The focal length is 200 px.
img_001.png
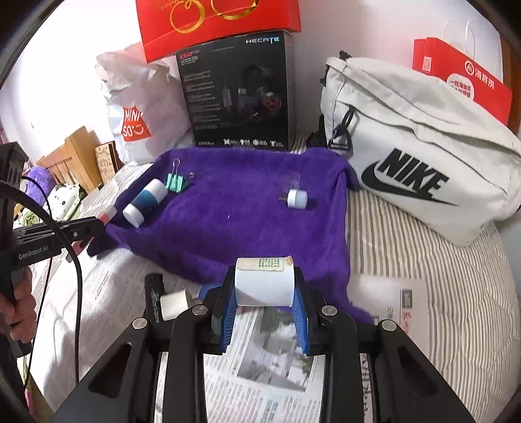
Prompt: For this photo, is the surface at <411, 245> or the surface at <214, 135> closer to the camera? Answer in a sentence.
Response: The surface at <411, 245> is nearer.

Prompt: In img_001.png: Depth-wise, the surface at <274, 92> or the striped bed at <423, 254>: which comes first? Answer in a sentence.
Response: The striped bed at <423, 254> sits closer.

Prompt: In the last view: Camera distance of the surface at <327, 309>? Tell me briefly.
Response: Around 78 millimeters.

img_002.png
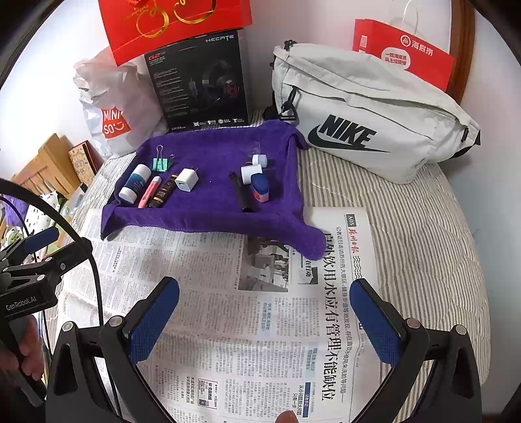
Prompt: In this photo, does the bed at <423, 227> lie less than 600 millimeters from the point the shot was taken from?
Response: Yes

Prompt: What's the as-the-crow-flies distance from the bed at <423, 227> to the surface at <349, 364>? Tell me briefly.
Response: About 240 millimeters apart.

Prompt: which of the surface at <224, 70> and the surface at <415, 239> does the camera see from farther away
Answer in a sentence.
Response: The surface at <224, 70> lies farther out.

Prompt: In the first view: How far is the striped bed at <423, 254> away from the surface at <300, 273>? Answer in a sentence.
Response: My estimate is 201 millimeters.

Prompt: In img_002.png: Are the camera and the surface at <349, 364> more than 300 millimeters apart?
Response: No

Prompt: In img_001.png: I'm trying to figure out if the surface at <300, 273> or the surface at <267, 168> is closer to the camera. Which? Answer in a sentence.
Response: The surface at <300, 273> is closest.

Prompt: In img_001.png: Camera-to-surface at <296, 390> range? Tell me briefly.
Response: Estimated at 119 millimeters.

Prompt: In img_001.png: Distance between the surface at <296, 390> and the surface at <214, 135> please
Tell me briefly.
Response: Best guess: 432 millimeters.

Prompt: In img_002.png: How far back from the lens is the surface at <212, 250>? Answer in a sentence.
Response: It's 262 millimeters away.

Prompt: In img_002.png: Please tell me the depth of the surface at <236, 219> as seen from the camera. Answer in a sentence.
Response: I'd estimate 245 millimeters.

